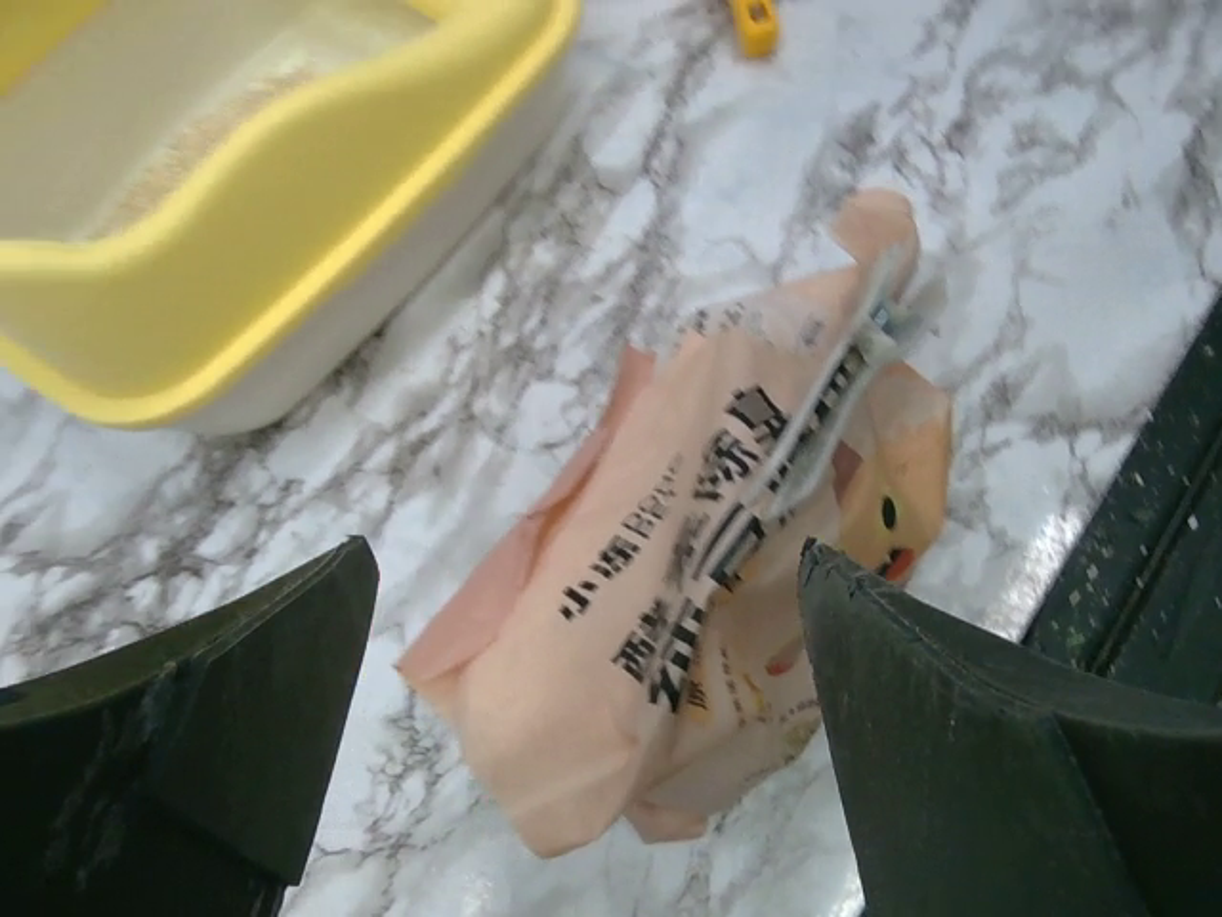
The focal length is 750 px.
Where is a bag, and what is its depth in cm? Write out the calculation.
Location: (617, 669)
Opposite edges: (515, 823), (878, 327)
Apparent size = sqrt((878 - 515)^2 + (823 - 327)^2) = 615 px
Real size: about 16.9 cm
Depth = focal length * real size / apparent size = 750 * 16.9 / 615 = 20.6 cm
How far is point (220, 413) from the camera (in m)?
0.374
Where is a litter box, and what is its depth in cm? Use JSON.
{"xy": [235, 176], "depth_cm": 31.1}
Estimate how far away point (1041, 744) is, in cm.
6.6
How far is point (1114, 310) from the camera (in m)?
0.382
